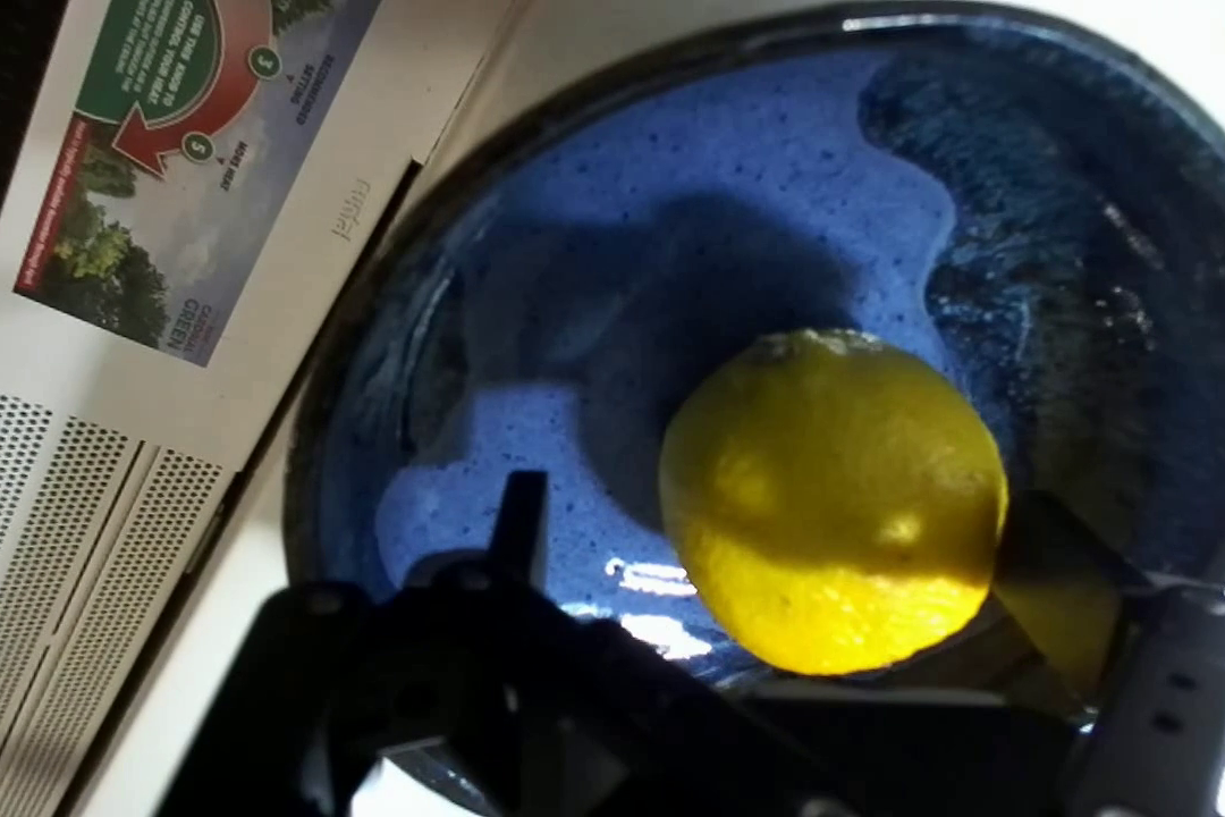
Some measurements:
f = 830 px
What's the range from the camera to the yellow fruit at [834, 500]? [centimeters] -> Its depth is about 14.8 centimeters.
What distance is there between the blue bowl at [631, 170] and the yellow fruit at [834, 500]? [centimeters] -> Straight line: 7.1 centimeters.
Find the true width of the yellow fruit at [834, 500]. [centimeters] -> Maybe 6.3 centimeters.
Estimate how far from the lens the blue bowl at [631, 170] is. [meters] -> The camera is 0.154 meters from the blue bowl at [631, 170].
